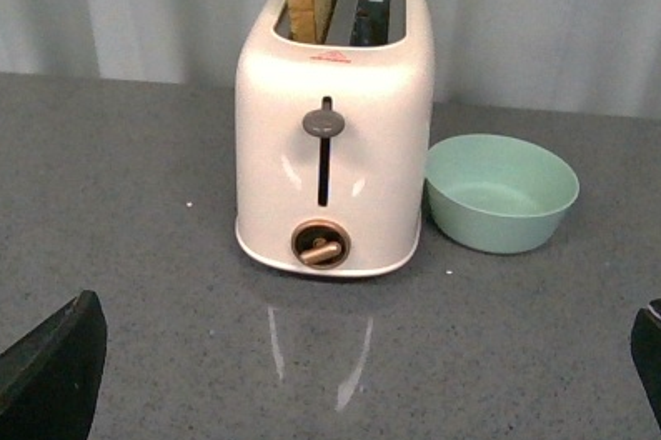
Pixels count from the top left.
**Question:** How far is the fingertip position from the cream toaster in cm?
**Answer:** 27.8

